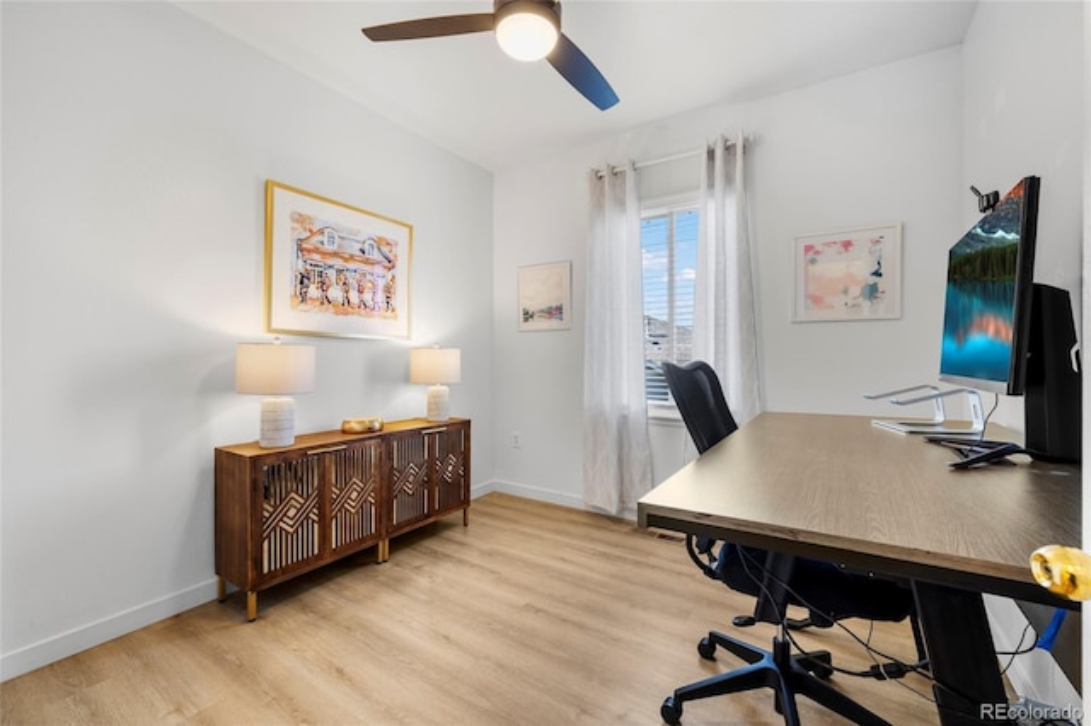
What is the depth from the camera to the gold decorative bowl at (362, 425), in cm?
252.6
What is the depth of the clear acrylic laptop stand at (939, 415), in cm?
149.7
